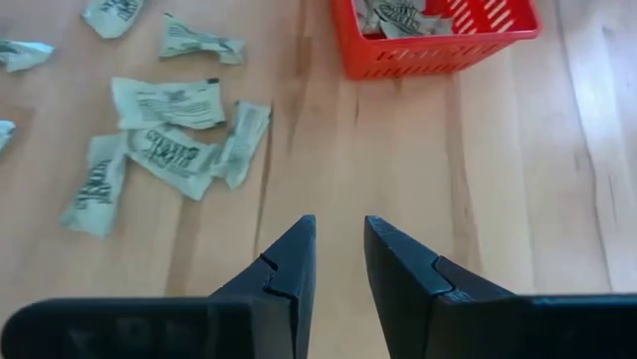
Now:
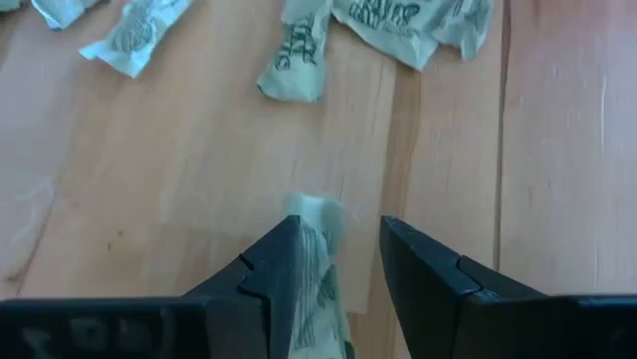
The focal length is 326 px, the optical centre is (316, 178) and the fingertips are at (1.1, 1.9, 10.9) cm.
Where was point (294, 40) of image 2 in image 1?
[90, 186]
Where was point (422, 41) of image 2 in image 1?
[199, 179]
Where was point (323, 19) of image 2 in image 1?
[119, 164]
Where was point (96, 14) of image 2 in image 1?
out of view
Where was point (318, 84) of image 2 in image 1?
[110, 219]
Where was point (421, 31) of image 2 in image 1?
[197, 171]
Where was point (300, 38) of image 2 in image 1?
[95, 184]
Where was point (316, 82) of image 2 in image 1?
[109, 217]
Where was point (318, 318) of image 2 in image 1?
out of view
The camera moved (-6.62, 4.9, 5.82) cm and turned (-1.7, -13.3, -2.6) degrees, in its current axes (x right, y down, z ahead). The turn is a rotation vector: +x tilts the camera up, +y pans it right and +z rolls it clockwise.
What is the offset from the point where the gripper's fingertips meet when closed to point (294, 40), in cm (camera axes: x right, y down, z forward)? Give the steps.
Match in image 1: (90, 186)
Lens distortion: small
Corrected for the turn = (90, 186) rotated by (1.7, 13.3, 2.6) degrees = (188, 168)
Disparity in y = 168 - 40 = 128 px
Pixels from centre = 168 - 178 = -10 px
Depth = (focal length * move down - pixels from centre * move ahead) / disparity = (326 * 4.9 - (-10) * 5.82) / 128 = (1597.4 - (-58.2)) / 128 = 1655.6 / 128 = 12.9 cm
Right of the camera = (x - centre x) * depth / focal length = (294 - 316) * 12.9 / 326 = -0.9 cm
Down from the camera = (y - centre y) * depth / focal length = (40 - 178) * 12.9 / 326 = -5.5 cm
From the fingertips = (right, down, depth) - fingertips = (-0.9, -5.5, 12.9) - (1.1, 1.9, 10.9) = (-2.0, -7.4, 2.0) cm
Would closing now pinch that exact spot? no
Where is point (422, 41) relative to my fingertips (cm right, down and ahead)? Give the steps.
Match in image 1: (199, 179)
Lens distortion: small
Corrected for the turn = (199, 179) rotated by (1.7, 13.3, 2.6) degrees = (279, 166)
Disparity in x = 279 - 422 = -143 px
Pixels from centre = 279 - 316 = -37 px
Depth = (focal length * move right - pixels from centre * move ahead) / disparity = (326 * (-6.62) - (-37) * 5.82) / (-143) = (-2158.12 - (-215.34)) / (-143) = -1942.78 / (-143) = 13.6 cm
Right of the camera = (x - centre x) * depth / focal length = (422 - 316) * 13.6 / 326 = 4.4 cm
Down from the camera = (y - centre y) * depth / focal length = (41 - 178) * 13.6 / 326 = -5.7 cm
From the fingertips = (right, down, depth) - fingertips = (4.4, -5.7, 13.6) - (1.1, 1.9, 10.9) = (3.3, -7.6, 2.7) cm
Would closing now pinch that exact spot? no
